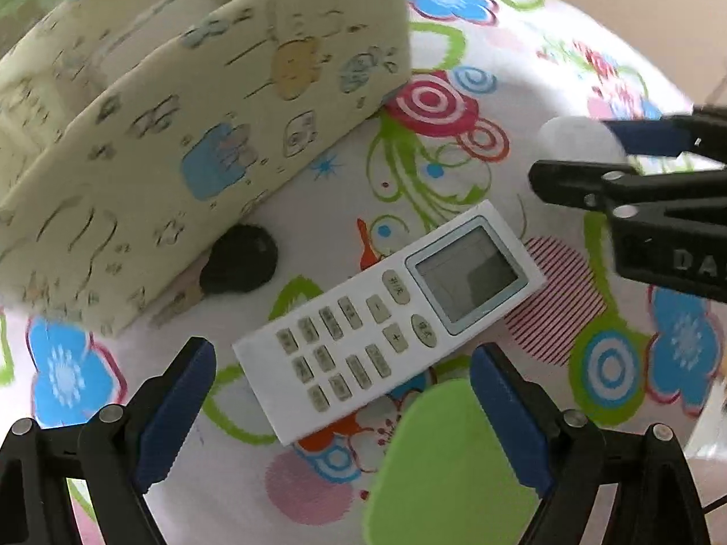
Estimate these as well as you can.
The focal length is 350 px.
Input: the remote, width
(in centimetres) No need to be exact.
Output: 4 cm
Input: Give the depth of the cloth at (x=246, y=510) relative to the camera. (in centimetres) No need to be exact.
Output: 12 cm
